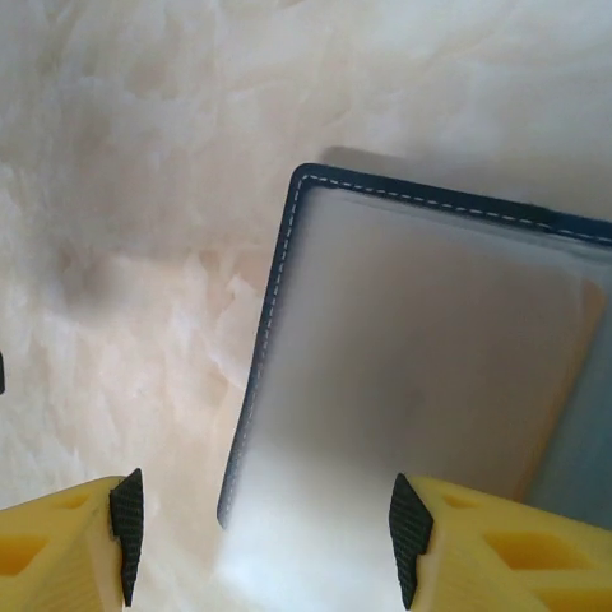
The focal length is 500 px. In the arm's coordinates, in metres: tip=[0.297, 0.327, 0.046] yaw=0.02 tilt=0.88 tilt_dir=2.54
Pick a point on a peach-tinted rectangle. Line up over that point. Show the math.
Peach-tinted rectangle: at (440, 370)
Going straight down, the gripper lands at: (366, 463)
Offset right in the image ≈ 0.018 m
Offset up in the image ≈ 0.023 m
Image right, in the arm's axes = (cos(yaw), sin(yaw)) = (cos(0.02), sin(0.02)) = (1.000, 0.020)
Image up, in the arm's axes = (-sin(yaw), cos(yaw)) = (-0.020, 1.000)
Move = offset right × image right + offset up × image up = 0.018 × (1.000, 0.020) + 0.023 × (-0.020, 1.000) = (0.018, 0.023) m
New position = tip + move = (0.297, 0.327) + (0.018, 0.023) = (0.315, 0.350) m
Distance to move = √(0.018² + 0.023²) = 0.029 m
Lined up already (within 0.02 m)? 0.029 ≥ 0.02, so no
